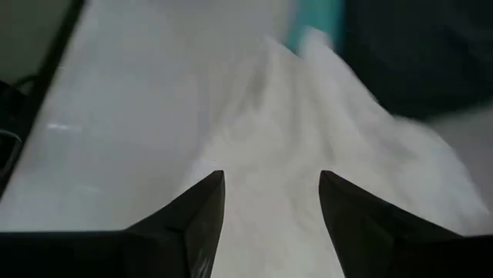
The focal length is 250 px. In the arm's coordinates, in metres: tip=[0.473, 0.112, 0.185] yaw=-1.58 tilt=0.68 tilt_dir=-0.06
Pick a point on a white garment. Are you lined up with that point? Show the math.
White garment: at (305, 124)
Where the gripper would land if it went straight down: (250, 206)
Gap right in the picture ≈ 0.063 m
Gap up in the picture ≈ 0.092 m
Picture right, in the arm's axes = (cos(yaw), sin(yaw)) = (cos(-1.58), sin(-1.58)) = (-0.009, -1.000)
Picture up, in the arm's axes = (-sin(yaw), cos(yaw)) = (1.000, -0.009)
Move = gap right · picture right + gap up · picture up = 0.063 · (-0.009, -1.000) + 0.092 · (1.000, -0.009) = (0.091, -0.064) m
Target = tip + move = (0.473, 0.112) + (0.091, -0.064) = (0.564, 0.048) m
Length of the move = √(0.091² + (-0.064)²) = 0.111 m
Lined up (within 0.02 m)? 0.111 ≥ 0.02, so no
